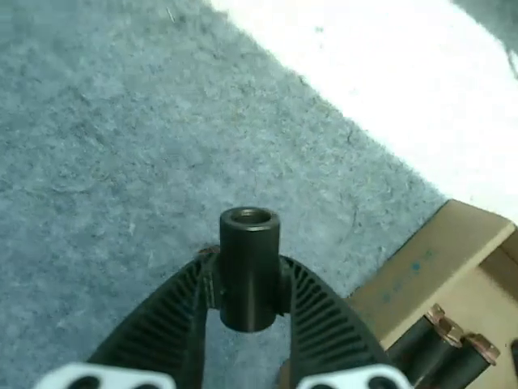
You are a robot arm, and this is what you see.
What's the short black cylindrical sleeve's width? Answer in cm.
1.8 cm
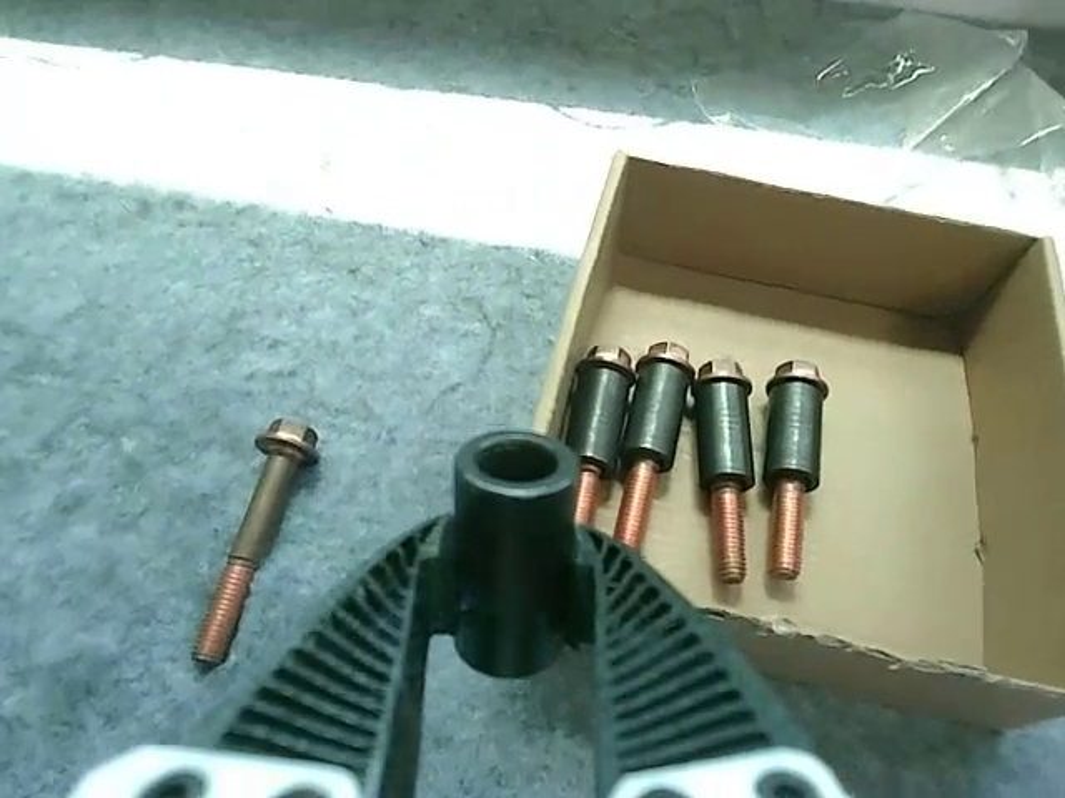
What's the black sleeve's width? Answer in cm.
2.0 cm
